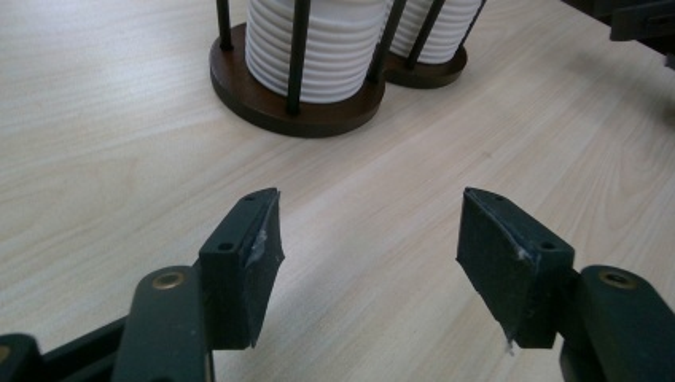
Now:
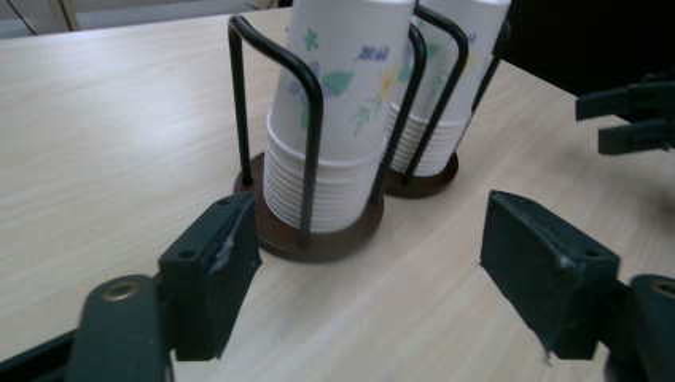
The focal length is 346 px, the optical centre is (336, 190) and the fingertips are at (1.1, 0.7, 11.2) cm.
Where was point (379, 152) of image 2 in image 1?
[381, 17]
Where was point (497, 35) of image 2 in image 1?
out of view
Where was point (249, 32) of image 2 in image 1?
out of view
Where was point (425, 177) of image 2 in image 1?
[431, 64]
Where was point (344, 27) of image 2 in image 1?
out of view
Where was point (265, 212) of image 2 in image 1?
[247, 79]
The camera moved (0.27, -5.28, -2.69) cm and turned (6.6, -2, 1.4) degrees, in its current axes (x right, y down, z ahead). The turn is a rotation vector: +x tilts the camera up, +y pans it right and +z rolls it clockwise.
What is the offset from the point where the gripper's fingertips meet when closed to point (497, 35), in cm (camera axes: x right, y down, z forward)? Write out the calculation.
Match in image 1: out of view, so can't triangulate
Depth by eye ≈ 22.0 cm
Right of the camera ≈ 10.4 cm
Down from the camera ≈ -9.9 cm
Offset = (right, down, depth) − fingertips = (10.4, -9.9, 22.0) − (1.1, 0.7, 11.2) = (9.3, -10.6, 10.8) cm
Between the fingers? no
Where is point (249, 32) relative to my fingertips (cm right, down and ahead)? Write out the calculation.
Match in image 1: out of view, so can't triangulate
Depth by eye ≈ 14.1 cm
Right of the camera = (x − centre x) × depth ÷ focal length = (249 − 336) × 14.1 ÷ 346 = -3.5 cm
Down from the camera = (y − centre y) × depth ÷ focal length = (32 − 190) × 14.1 ÷ 346 = -6.4 cm
Offset = (right, down, depth) − fingertips = (-3.5, -6.4, 14.1) − (1.1, 0.7, 11.2) = (-4.6, -7.1, 2.9) cm
Between the fingers? no
